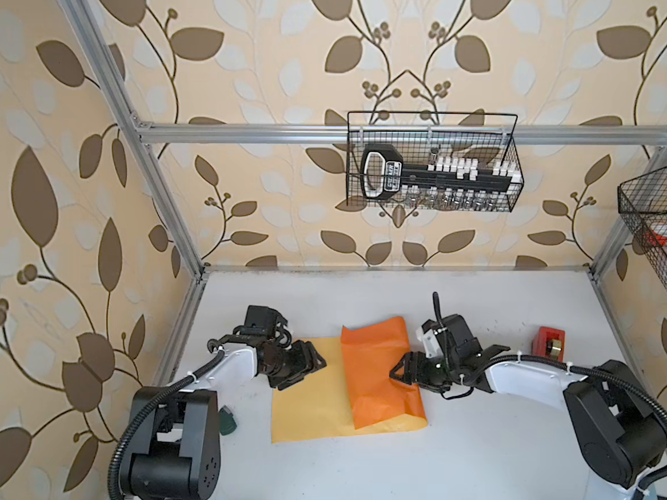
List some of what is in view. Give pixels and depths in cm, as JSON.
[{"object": "red tape dispenser", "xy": [548, 343], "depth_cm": 97.9}]
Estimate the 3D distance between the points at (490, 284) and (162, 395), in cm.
96.4
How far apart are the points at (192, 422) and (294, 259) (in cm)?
81.4
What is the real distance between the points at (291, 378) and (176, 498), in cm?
38.5
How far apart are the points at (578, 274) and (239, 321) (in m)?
0.964
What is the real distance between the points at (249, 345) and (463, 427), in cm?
50.7
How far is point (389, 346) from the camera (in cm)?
97.4
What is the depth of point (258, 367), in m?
0.683
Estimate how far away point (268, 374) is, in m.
0.796
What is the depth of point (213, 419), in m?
0.497
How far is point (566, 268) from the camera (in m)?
1.246
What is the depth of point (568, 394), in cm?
52.3
